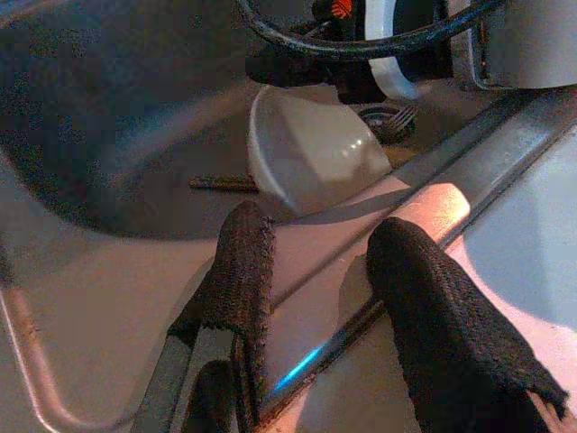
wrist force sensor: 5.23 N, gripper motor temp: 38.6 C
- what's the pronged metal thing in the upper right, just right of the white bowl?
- It looks like a fork.
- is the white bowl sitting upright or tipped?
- tipped on its side
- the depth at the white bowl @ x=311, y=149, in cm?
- 26.7cm
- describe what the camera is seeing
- Two dark, textured gripper fingers reach over the edge of a metal sink with a white bowl inside, and some robot hardware and a black cable are at the top.
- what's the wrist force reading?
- The wrist force sensor reads 5.23 N.
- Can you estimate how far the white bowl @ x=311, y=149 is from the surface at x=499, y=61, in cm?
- 14.7cm
